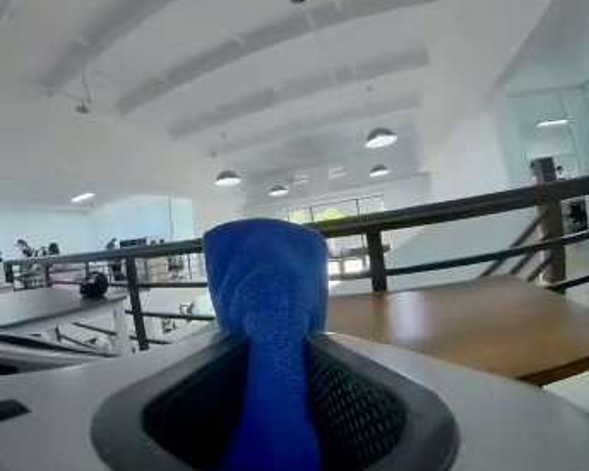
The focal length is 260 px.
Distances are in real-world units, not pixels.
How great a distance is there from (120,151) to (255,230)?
5519 mm

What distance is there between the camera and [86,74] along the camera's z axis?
2.579m

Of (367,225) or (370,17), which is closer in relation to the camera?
(367,225)

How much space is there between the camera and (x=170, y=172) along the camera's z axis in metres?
5.155

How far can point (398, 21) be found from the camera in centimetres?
267.6

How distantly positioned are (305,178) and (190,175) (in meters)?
2.792

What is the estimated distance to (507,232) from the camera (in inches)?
75.18

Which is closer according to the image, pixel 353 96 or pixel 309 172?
pixel 353 96

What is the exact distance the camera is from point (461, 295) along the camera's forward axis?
0.731 metres

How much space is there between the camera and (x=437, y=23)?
2.648 metres

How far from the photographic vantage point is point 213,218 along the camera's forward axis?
641.3 centimetres

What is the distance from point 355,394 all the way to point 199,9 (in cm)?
350.7

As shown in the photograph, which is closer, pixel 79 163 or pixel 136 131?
pixel 79 163

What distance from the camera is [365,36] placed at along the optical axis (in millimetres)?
2973

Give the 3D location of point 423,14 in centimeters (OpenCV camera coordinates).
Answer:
(177.2, -284.5, 252.9)

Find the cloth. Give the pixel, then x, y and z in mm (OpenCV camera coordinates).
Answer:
[273,333], at (-9, 41, 106)

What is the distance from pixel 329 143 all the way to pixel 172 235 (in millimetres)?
4367

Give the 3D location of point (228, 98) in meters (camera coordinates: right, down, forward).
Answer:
(-1.156, -2.419, 4.103)
